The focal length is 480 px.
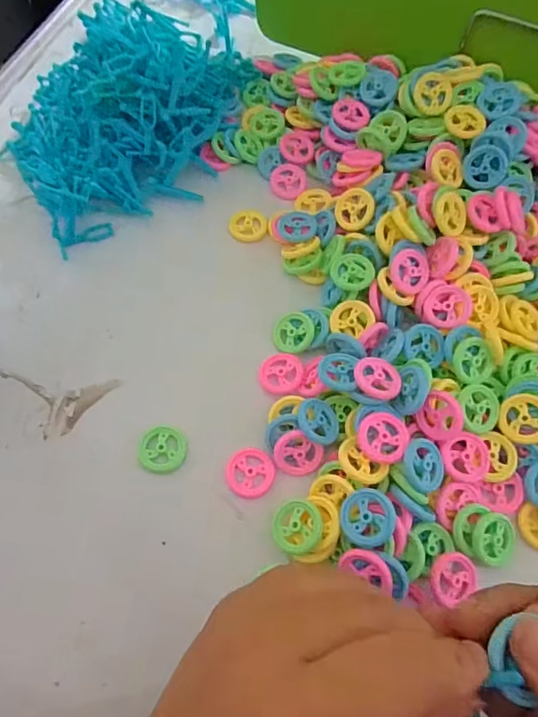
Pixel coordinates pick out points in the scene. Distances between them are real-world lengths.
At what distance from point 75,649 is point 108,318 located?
0.217 meters

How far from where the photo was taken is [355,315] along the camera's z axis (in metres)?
0.325

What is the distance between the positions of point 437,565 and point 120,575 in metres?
0.192

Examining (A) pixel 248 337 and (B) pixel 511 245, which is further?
(A) pixel 248 337

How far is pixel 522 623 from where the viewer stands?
6.62 inches

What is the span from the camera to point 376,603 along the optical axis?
17.1 cm

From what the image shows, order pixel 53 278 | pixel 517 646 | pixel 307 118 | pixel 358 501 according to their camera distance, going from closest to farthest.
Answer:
pixel 517 646
pixel 358 501
pixel 53 278
pixel 307 118

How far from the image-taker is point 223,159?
0.405m

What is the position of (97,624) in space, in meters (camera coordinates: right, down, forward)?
(-0.101, 0.158, 0.286)

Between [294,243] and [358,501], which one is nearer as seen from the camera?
[358,501]

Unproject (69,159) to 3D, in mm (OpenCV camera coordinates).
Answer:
(-151, -151, 365)

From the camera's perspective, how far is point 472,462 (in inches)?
11.22

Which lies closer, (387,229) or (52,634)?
(52,634)

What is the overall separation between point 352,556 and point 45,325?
25.4 centimetres

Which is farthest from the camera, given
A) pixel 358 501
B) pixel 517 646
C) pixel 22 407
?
pixel 22 407

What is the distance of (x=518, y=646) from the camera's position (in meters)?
0.166

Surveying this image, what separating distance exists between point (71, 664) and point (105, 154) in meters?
0.347

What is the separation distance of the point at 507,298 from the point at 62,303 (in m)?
0.316

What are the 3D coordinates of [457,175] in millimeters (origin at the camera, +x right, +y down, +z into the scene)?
(139, -135, 357)

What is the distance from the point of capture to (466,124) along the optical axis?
14.11 inches

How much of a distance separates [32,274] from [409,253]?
0.892 feet

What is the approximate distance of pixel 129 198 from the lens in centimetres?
37.8

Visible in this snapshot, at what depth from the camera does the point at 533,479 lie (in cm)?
28.8
